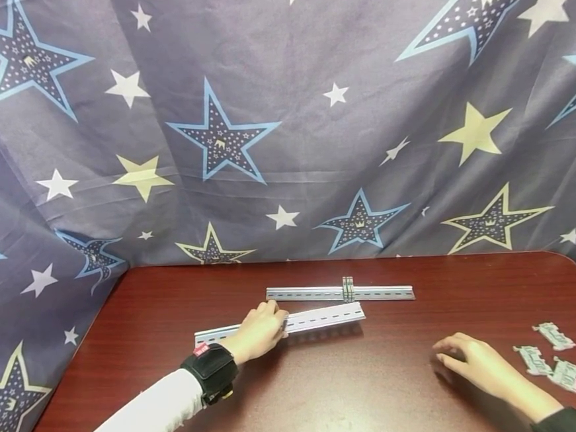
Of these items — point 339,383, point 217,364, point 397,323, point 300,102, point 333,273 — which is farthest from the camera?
point 333,273

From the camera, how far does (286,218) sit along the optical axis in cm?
60.7

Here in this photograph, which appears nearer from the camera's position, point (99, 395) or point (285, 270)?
point (99, 395)

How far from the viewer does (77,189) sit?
23.34 inches

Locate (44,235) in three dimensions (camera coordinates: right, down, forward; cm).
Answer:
(-40.6, 3.5, 51.3)

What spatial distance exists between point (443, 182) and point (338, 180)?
0.697 feet

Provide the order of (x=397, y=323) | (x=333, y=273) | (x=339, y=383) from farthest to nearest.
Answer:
(x=333, y=273) → (x=397, y=323) → (x=339, y=383)

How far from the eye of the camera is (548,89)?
455 mm

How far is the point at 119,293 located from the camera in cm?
73.5

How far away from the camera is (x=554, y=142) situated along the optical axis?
0.543 metres

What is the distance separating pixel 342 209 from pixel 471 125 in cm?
25.9

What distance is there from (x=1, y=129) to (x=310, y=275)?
649mm

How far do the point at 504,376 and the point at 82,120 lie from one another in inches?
29.09

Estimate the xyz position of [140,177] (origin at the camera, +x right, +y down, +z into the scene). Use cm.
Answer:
(-28.2, -8.2, 60.4)

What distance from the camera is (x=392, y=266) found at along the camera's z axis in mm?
739

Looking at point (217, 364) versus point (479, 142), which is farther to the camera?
point (479, 142)

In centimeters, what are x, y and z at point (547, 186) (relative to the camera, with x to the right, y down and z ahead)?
(46.5, -5.8, 61.2)

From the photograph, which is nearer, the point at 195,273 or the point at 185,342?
the point at 185,342

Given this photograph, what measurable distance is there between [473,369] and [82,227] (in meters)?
0.720

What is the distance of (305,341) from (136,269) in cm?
47.4

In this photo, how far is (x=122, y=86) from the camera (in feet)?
1.592

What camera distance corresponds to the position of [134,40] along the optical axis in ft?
1.457

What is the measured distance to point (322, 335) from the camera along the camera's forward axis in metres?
0.604
